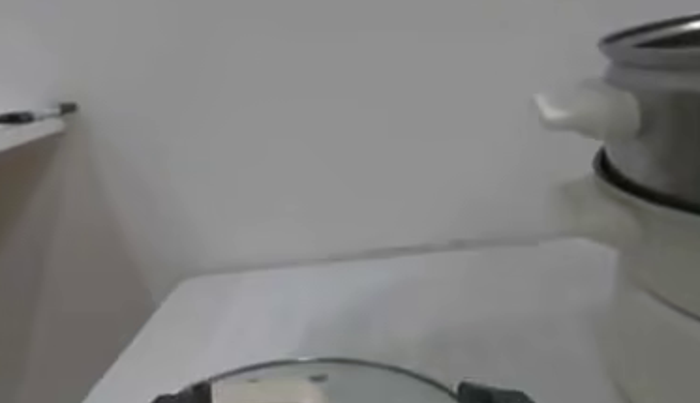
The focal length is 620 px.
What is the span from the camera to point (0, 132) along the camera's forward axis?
585mm

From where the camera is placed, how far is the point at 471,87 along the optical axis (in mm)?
648

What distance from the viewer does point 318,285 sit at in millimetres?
641

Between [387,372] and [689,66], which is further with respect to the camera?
[387,372]

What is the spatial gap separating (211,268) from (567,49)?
1.473 feet

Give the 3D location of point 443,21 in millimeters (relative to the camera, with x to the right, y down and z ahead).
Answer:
(91, -176, 633)

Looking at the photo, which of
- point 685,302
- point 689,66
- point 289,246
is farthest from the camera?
point 289,246

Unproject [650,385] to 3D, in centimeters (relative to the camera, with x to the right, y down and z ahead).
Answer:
(16.7, 10.3, 34.7)

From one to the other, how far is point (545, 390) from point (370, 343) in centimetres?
14.6

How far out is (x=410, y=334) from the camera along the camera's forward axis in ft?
1.699

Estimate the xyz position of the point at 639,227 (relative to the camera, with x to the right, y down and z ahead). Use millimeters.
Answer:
(148, 14, 328)

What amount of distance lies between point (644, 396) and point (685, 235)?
0.109 metres

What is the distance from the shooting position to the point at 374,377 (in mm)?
448

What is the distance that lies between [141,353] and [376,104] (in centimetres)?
34.3

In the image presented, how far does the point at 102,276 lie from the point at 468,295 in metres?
0.442

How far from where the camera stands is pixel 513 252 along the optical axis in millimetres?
655

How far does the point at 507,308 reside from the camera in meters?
0.541

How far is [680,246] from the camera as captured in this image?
0.306 meters

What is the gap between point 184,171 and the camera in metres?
0.692

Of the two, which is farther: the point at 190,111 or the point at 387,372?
the point at 190,111

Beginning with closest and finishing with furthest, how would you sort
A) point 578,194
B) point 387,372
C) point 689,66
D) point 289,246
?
point 689,66, point 578,194, point 387,372, point 289,246

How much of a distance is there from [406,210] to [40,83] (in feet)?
1.421

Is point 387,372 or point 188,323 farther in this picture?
point 188,323
